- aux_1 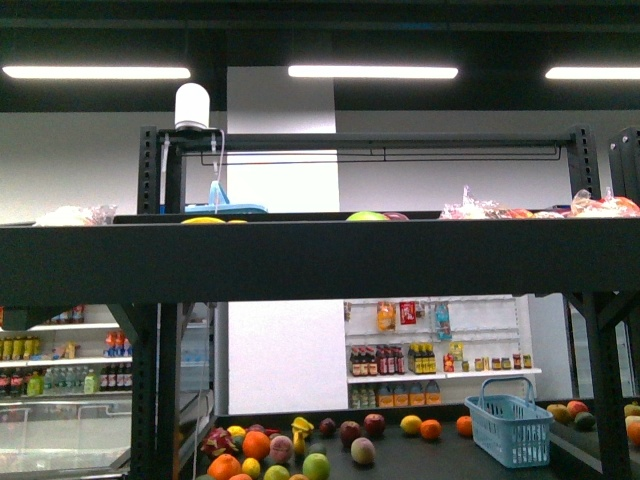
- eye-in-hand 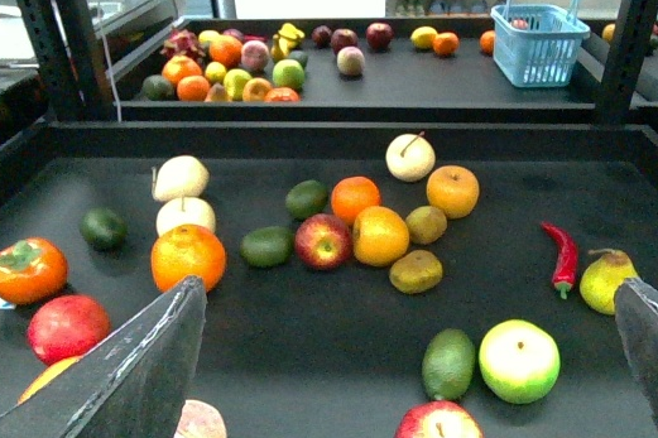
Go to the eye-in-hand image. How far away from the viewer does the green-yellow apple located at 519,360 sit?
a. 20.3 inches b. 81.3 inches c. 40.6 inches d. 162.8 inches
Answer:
a
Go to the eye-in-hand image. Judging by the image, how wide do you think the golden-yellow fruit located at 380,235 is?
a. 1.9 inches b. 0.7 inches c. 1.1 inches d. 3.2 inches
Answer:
d
